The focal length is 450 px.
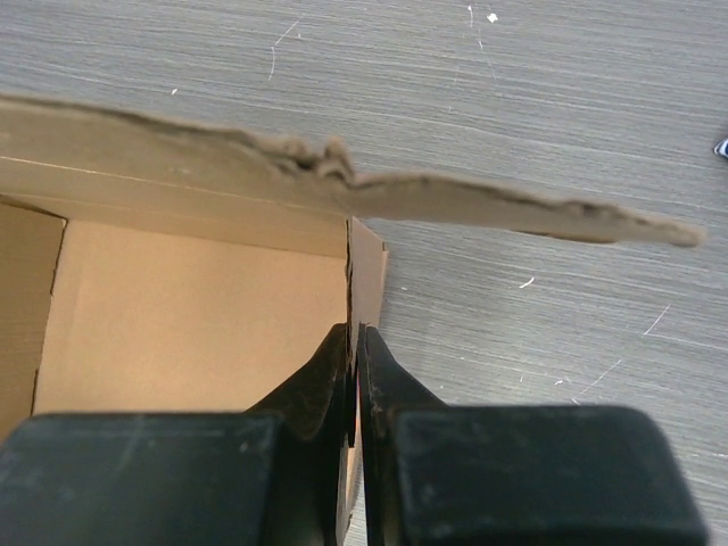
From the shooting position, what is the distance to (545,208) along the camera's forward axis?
327 millimetres

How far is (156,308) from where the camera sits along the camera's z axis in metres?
0.332

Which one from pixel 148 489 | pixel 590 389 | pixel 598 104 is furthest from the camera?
pixel 598 104

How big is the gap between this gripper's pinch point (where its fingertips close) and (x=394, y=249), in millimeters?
190

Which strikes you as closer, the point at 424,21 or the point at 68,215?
the point at 68,215

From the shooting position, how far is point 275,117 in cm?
35.3

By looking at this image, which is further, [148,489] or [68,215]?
[68,215]

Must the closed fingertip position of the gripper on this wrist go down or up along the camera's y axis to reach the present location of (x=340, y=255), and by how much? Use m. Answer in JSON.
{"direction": "up", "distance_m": 0.034}

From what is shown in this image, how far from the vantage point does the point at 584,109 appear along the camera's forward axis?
1.092 feet

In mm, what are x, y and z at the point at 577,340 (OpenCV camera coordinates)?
(155, 44, 314)

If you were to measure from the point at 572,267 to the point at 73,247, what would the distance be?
0.374m

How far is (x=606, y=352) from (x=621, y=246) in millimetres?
77

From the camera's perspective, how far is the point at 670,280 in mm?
314

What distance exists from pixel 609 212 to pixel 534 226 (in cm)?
5.5

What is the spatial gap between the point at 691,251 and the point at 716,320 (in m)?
0.050

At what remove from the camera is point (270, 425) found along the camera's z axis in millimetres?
38

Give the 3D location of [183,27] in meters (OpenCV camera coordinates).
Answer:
(-0.145, -0.209, 0.369)

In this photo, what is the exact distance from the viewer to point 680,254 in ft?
1.034

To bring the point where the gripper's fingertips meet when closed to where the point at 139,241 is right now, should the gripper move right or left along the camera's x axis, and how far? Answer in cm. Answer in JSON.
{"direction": "left", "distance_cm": 16.3}

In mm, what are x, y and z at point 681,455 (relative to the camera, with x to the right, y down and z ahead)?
(220, 120, 300)

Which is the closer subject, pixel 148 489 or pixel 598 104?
pixel 148 489

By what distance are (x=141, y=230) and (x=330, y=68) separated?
193 millimetres

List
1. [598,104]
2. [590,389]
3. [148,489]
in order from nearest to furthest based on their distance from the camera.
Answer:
[148,489] < [590,389] < [598,104]

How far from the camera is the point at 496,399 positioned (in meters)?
0.314

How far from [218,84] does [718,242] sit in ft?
1.293

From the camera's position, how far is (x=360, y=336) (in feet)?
0.429

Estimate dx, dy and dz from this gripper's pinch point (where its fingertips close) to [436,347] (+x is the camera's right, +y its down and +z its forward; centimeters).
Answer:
(5.9, 3.2, 17.3)
